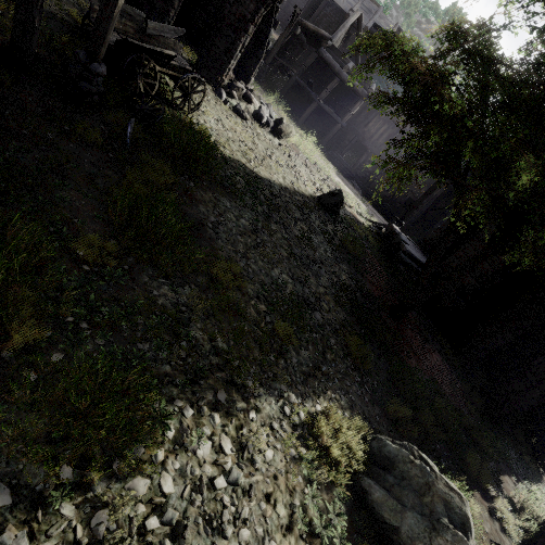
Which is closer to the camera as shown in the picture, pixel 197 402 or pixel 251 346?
pixel 197 402

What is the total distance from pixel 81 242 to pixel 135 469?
10.7 ft

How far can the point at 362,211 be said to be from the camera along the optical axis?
72.3ft

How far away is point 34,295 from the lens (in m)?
3.70

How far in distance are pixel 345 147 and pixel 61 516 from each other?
99.6 feet

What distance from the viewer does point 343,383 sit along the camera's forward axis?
24.1 feet

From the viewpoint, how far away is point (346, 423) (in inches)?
243

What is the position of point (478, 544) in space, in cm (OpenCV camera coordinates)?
(390, 518, 658)

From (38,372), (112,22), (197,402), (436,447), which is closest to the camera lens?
(38,372)

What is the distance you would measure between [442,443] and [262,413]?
19.5 ft

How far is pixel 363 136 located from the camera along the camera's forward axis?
29.0 meters

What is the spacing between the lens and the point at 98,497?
3.09 meters

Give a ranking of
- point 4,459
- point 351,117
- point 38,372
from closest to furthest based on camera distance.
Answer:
point 4,459 → point 38,372 → point 351,117

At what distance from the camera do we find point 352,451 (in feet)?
18.8

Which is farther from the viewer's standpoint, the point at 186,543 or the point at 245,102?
the point at 245,102

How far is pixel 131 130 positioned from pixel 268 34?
12.2 metres

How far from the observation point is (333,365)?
7.19 metres

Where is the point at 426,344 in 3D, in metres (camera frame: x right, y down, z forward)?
(5.61, 2.69, 13.11)

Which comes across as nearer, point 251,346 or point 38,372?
point 38,372

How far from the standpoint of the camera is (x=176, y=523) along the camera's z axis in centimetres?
340

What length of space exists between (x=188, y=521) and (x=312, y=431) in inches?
98.8

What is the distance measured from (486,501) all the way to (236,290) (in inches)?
306

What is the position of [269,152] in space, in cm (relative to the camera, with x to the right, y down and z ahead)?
(-17, -495, 1486)
